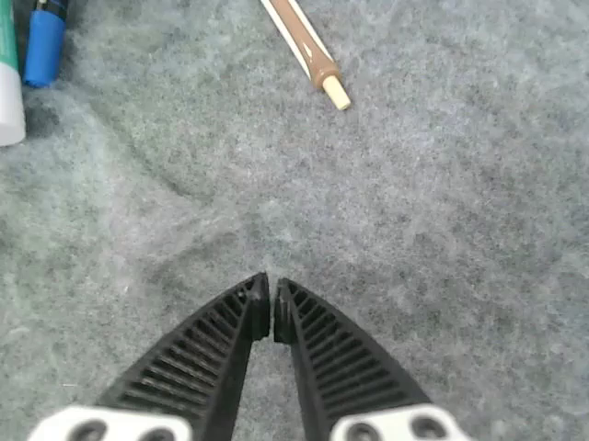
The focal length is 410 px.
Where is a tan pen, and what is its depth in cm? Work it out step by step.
Location: (287, 14)
Endpoints: (296, 58), (322, 42)
Apparent span = √((322 − 296)² + (58 − 42)²) = 31 px
Physical span ≈ 1.1 cm
Distance = focal length × physical span ÷ apparent span = 410 × 1.1 ÷ 31 = 14.5 cm
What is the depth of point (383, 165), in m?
0.158
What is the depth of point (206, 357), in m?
0.095
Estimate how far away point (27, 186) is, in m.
0.143
